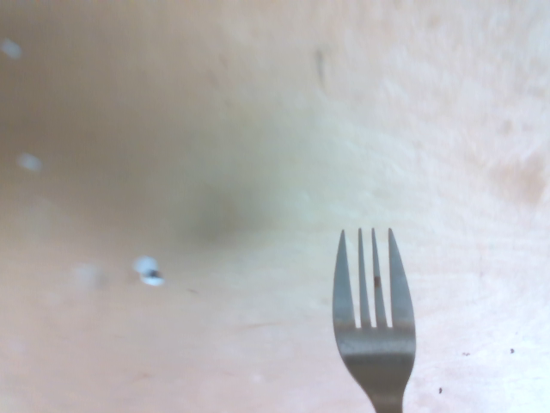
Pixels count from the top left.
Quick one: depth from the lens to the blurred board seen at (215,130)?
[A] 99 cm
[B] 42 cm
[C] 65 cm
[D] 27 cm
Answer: D
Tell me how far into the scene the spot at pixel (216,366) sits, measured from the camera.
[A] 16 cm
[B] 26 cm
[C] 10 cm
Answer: B
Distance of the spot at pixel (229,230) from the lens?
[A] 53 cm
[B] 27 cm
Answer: B
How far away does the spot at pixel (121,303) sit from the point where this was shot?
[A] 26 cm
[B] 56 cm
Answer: A
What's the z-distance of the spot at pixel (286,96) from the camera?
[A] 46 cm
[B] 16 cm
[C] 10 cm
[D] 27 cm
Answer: D
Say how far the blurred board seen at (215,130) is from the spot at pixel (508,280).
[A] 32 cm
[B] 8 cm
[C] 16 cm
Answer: C
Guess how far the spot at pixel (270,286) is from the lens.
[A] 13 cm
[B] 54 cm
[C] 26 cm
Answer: C
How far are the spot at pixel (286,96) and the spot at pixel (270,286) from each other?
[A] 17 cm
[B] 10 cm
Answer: B
